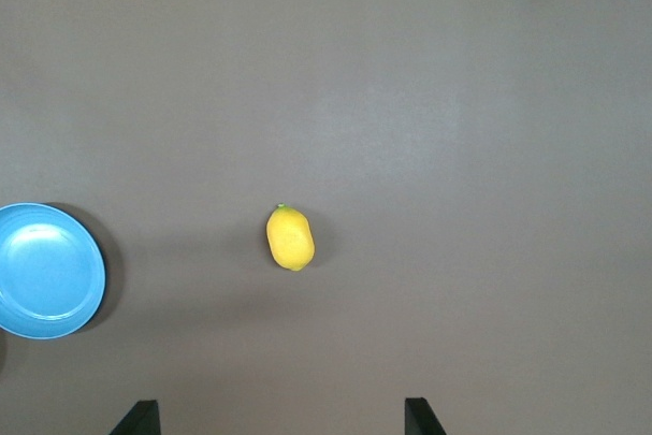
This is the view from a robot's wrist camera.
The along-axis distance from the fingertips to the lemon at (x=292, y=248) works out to 40 cm.
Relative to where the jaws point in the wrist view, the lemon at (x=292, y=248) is 2 cm up.
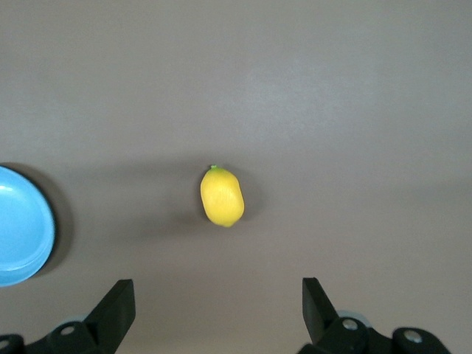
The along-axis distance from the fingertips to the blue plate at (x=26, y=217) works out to 29 cm.
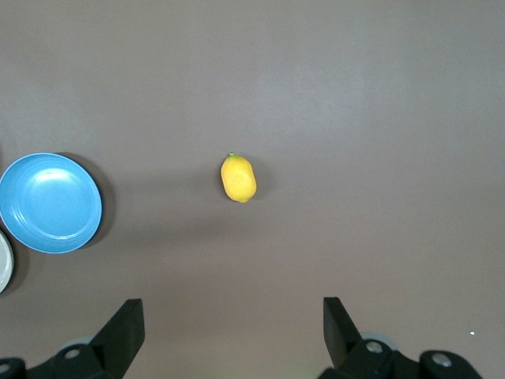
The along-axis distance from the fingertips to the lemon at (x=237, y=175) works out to 39 cm.
